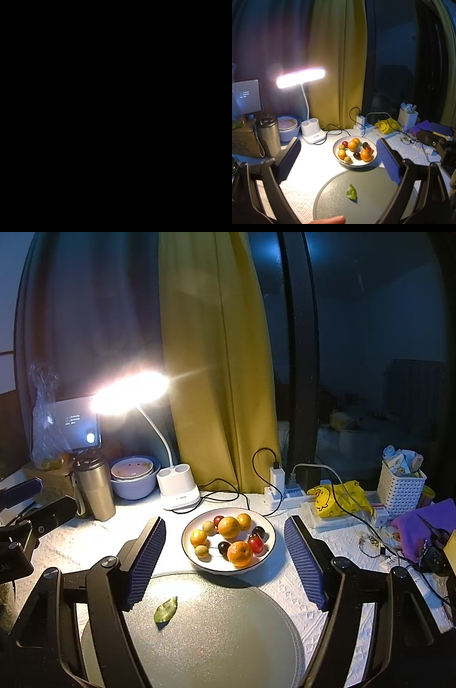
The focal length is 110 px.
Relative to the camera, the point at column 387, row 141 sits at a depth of 48.7 cm.
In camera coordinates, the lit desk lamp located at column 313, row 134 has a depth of 48.8 cm.
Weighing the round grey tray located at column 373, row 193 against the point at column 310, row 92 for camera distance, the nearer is the round grey tray located at column 373, row 193.
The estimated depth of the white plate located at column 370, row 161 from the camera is 35.6 cm.
